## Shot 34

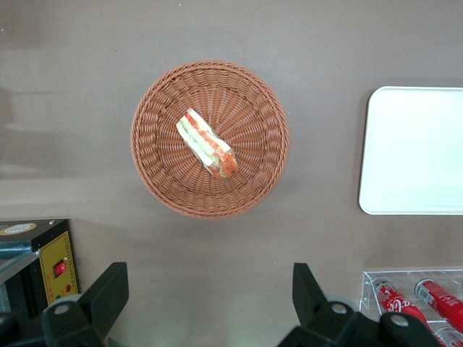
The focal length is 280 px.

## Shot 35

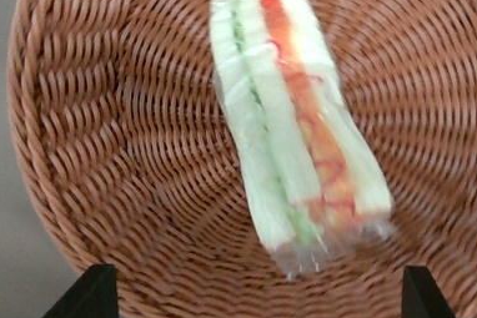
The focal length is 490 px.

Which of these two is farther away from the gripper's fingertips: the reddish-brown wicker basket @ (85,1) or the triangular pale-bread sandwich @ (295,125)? the reddish-brown wicker basket
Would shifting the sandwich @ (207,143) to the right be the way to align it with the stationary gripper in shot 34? yep
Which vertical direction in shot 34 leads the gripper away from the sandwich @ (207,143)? down
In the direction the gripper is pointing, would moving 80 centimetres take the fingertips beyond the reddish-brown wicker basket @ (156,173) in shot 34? yep
